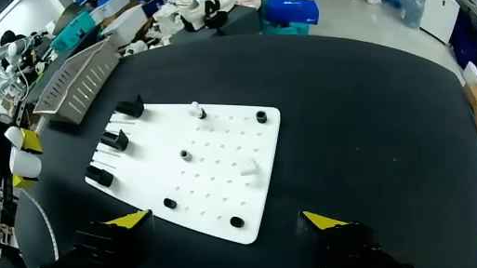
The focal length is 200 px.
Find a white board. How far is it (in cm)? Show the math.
Pixel: (222, 132)
Endpoints: (168, 221), (197, 103)
Apparent span = √((197 − 168)² + (221 − 103)²) = 122 px
Actual span ≈ 14.3 cm
Distance from the camera = focal length × actual span ÷ apparent span = 200 × 14.3 ÷ 122 = 23.4 cm
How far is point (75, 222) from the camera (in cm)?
25.1
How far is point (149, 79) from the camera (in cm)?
36.0
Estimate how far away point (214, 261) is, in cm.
17.7
